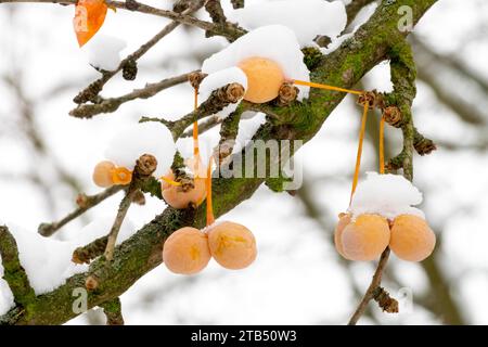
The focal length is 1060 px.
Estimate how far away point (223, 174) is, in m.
0.59
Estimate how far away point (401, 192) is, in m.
0.52
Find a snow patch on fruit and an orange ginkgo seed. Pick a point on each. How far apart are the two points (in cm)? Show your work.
Snow patch on fruit: pixel (265, 48), depth ≈ 54.7 cm
Orange ginkgo seed: pixel (232, 245), depth ≈ 51.4 cm
Difference in the image plane ≈ 10.1 cm
Depth difference = 54.7 − 51.4 = 3.3 cm
Distance = √(difference in the image plane² + depth difference²) = √(10.1² + 3.3²) = 10.6 cm
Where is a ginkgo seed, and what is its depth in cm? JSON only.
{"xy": [187, 251], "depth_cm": 51.8}
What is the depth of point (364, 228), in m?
0.51
